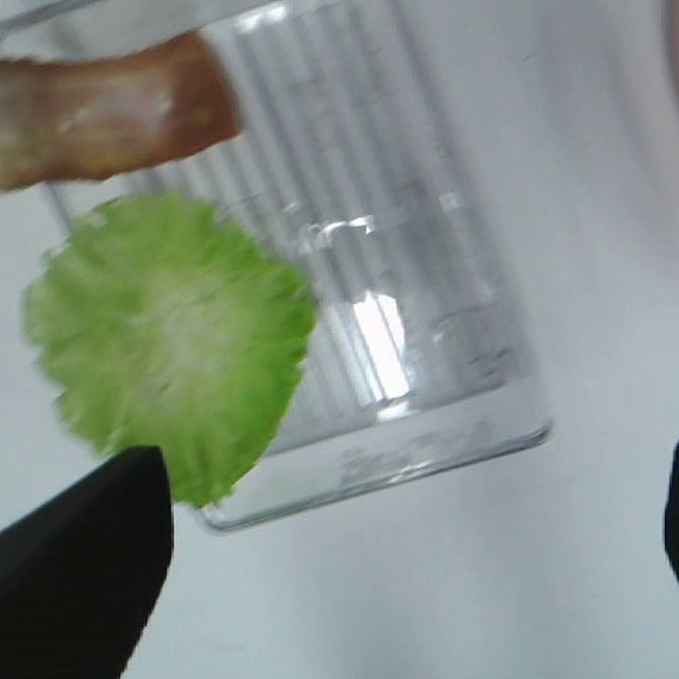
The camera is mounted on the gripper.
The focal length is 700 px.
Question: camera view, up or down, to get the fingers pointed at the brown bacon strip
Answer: Up.

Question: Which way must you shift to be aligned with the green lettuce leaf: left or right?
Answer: Left.

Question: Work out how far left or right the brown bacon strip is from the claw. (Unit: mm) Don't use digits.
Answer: Left: one hundred fourteen millimetres.

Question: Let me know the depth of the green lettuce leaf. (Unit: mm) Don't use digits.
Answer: Two hundred fifty-five millimetres.

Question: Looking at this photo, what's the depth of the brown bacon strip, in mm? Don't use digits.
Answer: Two hundred sixty-one millimetres.

